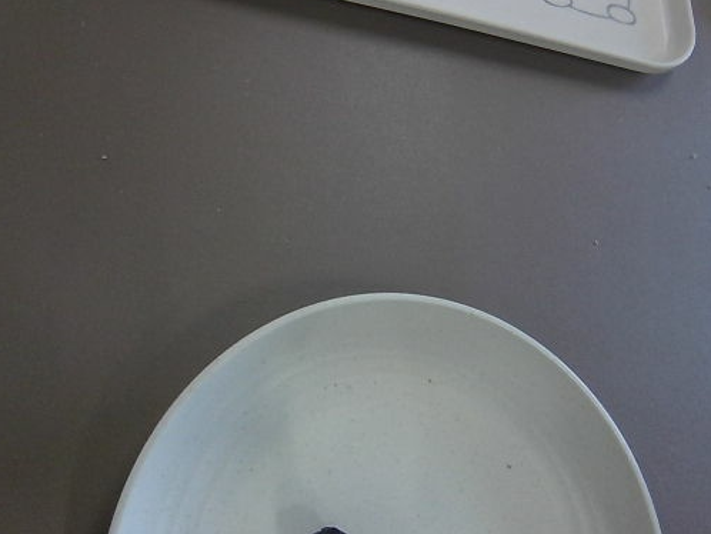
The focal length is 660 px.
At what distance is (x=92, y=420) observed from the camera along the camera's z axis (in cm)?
25.7

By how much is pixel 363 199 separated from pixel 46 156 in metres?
0.14

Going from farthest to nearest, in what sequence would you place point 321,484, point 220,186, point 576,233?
point 576,233 → point 220,186 → point 321,484

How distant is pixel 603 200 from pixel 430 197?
0.09 m

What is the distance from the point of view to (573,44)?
0.34 m

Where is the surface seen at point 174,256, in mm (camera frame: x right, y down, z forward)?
(-76, -5, 281)

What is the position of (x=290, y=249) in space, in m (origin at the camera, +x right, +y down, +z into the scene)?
(-0.029, -0.008, 0.293)

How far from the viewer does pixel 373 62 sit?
1.068 feet

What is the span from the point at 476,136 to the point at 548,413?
0.450 feet

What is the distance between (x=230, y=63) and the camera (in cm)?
30.9

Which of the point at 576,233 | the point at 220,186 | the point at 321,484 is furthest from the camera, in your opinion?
the point at 576,233

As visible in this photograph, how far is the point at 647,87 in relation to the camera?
35.4cm

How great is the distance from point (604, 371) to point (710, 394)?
0.05 metres

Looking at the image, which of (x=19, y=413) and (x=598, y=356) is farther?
(x=598, y=356)

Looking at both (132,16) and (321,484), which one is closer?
(321,484)

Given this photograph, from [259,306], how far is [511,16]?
0.662 ft

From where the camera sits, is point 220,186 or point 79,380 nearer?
point 79,380

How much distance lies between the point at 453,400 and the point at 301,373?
0.211ft

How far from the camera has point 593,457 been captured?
26.9cm

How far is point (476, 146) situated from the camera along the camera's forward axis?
325mm

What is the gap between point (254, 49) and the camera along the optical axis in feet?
1.03

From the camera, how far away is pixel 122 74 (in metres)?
0.29

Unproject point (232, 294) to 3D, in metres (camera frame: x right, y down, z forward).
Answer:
(-0.053, 0.012, 0.282)
